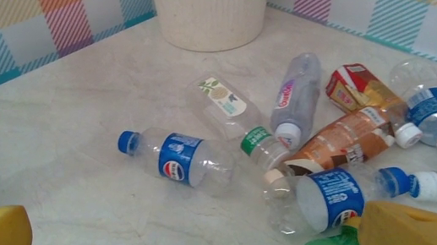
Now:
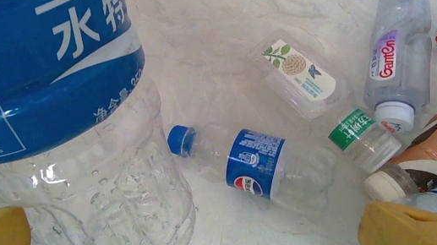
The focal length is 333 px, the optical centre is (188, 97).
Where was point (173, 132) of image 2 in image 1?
[123, 135]
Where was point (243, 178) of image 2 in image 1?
[170, 163]
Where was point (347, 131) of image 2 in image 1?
[252, 139]
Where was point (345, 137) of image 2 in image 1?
[250, 143]
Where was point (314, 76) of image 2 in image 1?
[232, 101]
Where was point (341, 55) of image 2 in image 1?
[261, 101]
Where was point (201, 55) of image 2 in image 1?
[157, 93]
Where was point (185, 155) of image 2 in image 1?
[131, 153]
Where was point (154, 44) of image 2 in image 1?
[122, 83]
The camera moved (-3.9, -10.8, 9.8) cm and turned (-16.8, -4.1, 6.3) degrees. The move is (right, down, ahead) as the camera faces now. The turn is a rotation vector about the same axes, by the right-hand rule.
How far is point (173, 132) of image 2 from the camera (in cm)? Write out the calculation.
Same point in image 1: (123, 135)
Lens distortion: small
Without the rotation = (123, 135) rotated by (16.8, 4.1, -6.3) degrees = (146, 42)
Disparity in y = 42 − 132 = -90 px
Pixels from centre = 42 − 97 = -55 px
Depth = (focal length × move down − pixels from centre × move ahead) / disparity = (333 × (-10.8) − (-55) × 9.8) / (-90) = (-3596.4 − (-539)) / (-90) = -3057.4 / (-90) = 34.0 cm
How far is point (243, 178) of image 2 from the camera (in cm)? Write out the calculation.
Same point in image 1: (170, 163)
Lens distortion: small
Without the rotation = (170, 163) rotated by (16.8, 4.1, -6.3) degrees = (196, 65)
Disparity in y = 65 − 178 = -113 px
Pixels from centre = 65 − 97 = -32 px
Depth = (focal length × move down − pixels from centre × move ahead) / disparity = (333 × (-10.8) − (-32) × 9.8) / (-113) = (-3596.4 − (-313.6)) / (-113) = -3282.8 / (-113) = 29.1 cm
